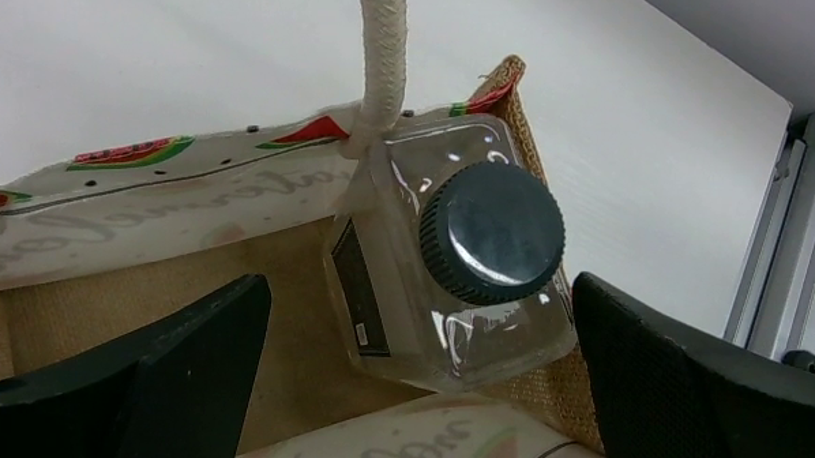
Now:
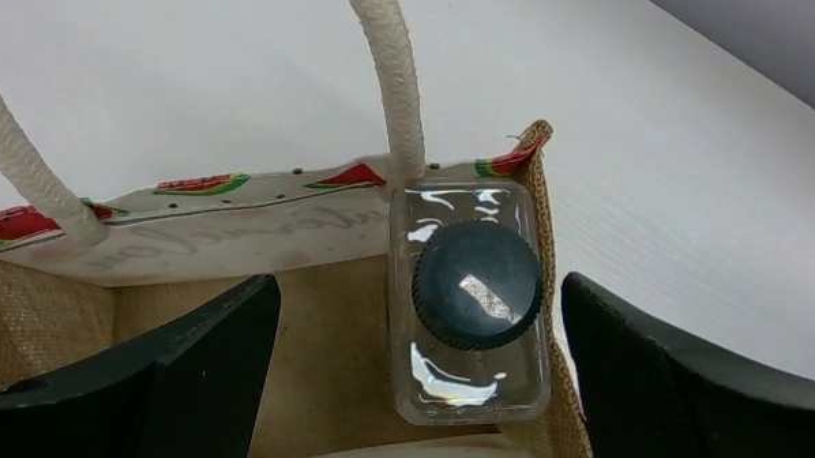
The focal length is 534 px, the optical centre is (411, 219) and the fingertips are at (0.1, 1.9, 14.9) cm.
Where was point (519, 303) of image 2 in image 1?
[545, 248]
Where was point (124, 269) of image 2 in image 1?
[20, 267]
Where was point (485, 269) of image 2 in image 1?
[506, 215]
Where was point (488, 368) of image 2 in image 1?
[506, 322]
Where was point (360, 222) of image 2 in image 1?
[304, 186]
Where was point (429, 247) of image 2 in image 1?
[442, 197]
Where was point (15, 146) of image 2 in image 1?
out of view
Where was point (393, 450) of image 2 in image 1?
[363, 423]
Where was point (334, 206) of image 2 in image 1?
[280, 169]
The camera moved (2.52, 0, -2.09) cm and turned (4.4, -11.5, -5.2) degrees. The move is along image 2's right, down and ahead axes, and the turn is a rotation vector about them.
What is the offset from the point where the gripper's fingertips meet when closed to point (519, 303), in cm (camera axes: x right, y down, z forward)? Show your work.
Same point in image 1: (545, 248)
Lens distortion: small
Without the rotation = (545, 248) rotated by (-4.4, 11.5, 5.2) degrees = (663, 311)
Parallax in x = 663 - 519 = 144 px
Pixels from centre = 663 - 411 = 252 px
Depth = (focal length * move right - pixels from centre * move ahead) / parallax = (534 * 2.52 - 252 * (-2.09)) / 144 = (1345.68 - (-526.68)) / 144 = 1872.36 / 144 = 13.0 cm
Right of the camera = (x - centre x) * depth / focal length = (519 - 411) * 13.0 / 534 = 2.6 cm
Down from the camera = (y - centre y) * depth / focal length = (303 - 219) * 13.0 / 534 = 2.0 cm
From the fingertips = (right, down, depth) - fingertips = (2.6, 2.0, 13.0) - (0.1, 1.9, 14.9) = (2.5, 0.1, -1.9) cm
Between the fingers? maybe
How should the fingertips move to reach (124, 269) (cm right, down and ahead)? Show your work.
Same point in image 1: (20, 267)
Lens distortion: small
Without the rotation = (20, 267) rotated by (-4.4, 11.5, 5.2) degrees = (159, 273)
Parallax in x = 159 - 124 = 35 px
Pixels from centre = 159 - 411 = -252 px
Depth = (focal length * move right - pixels from centre * move ahead) / parallax = (534 * 2.52 - (-252) * (-2.09)) / 35 = (1345.68 - 526.68) / 35 = 819 / 35 = 23.4 cm
Right of the camera ~ -12.7 cm
Down from the camera ~ 2.2 cm
From the fingertips = (right, down, depth) - fingertips = (-12.7, 2.2, 23.4) - (0.1, 1.9, 14.9) = (-12.8, 0.3, 8.5) cm
Between the fingers? no
